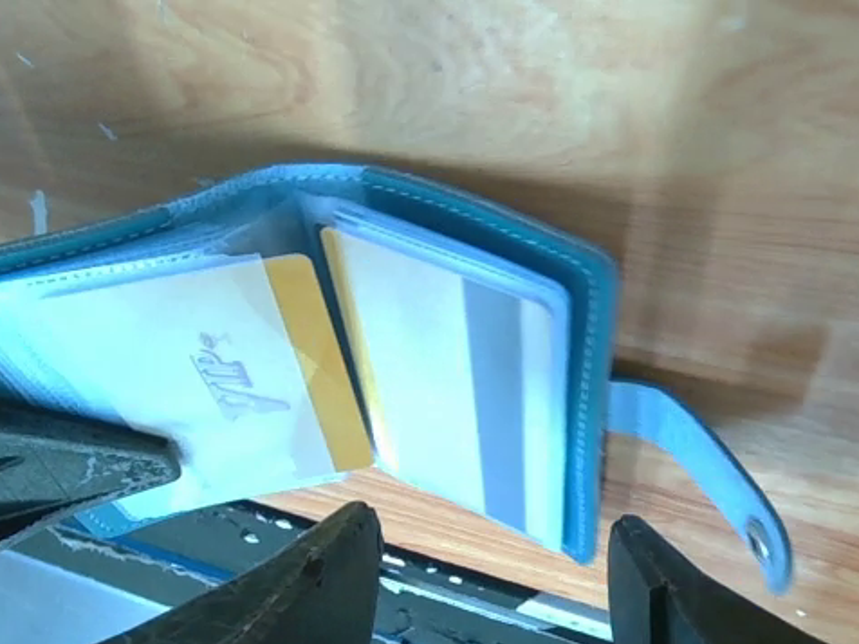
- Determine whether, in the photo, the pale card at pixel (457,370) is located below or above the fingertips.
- Above.
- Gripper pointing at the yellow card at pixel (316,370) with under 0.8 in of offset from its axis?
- No.
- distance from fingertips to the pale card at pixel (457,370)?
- 1.5 in.
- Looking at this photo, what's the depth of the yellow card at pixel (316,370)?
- 7.3 in.
